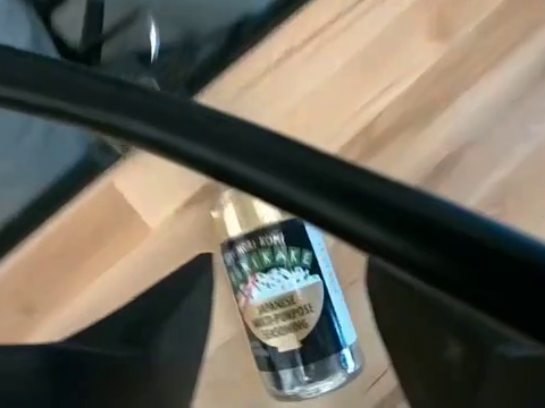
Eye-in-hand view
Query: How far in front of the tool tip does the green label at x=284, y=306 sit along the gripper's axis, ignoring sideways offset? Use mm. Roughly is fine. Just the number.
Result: 58
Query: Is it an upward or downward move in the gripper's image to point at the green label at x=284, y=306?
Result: down
